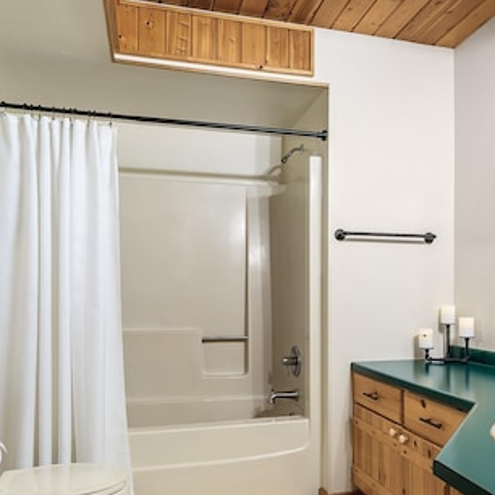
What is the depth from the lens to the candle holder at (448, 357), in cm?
261.7
